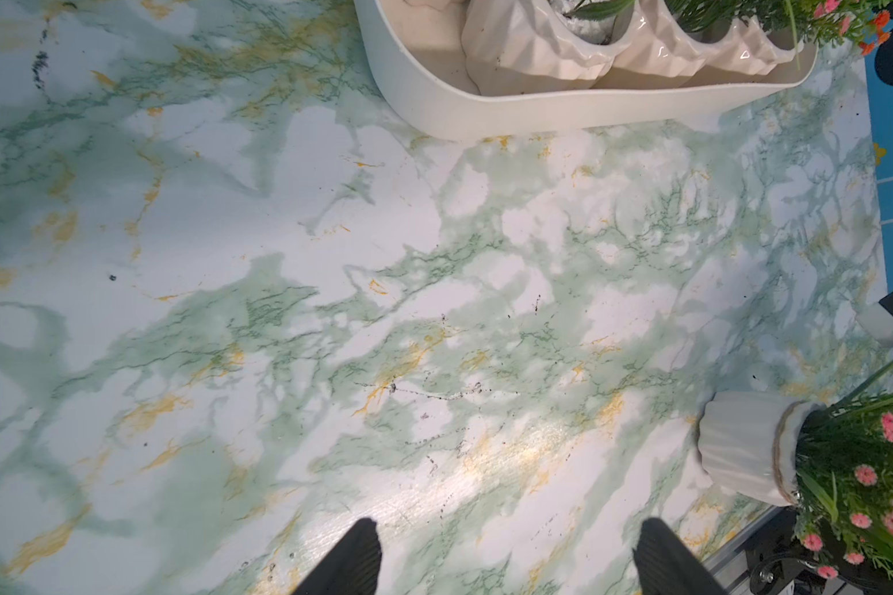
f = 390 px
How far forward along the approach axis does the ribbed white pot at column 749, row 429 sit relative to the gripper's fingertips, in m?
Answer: Along the tool axis, the ribbed white pot at column 749, row 429 sits beyond the tool tip by 0.209 m.
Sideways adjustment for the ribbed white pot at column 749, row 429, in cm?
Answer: Laterally, the ribbed white pot at column 749, row 429 lies away from the gripper tips by 22.7 cm to the right.
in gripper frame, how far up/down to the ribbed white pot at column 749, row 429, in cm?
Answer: The up/down offset of the ribbed white pot at column 749, row 429 from the tool axis, in the gripper's frame, is 15.2 cm down.
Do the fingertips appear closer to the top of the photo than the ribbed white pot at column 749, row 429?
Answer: No.
